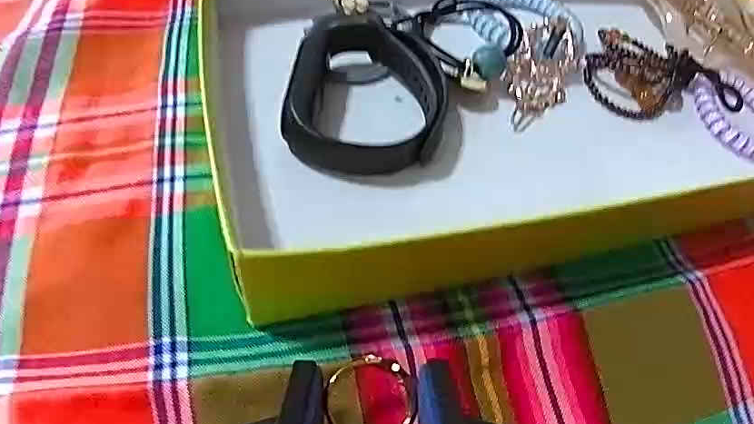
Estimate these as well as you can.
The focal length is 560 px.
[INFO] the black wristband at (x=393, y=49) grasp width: 52 mm
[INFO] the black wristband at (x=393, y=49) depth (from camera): 198 mm
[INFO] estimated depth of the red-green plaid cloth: 137 mm
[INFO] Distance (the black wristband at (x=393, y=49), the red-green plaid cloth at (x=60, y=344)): 150 mm
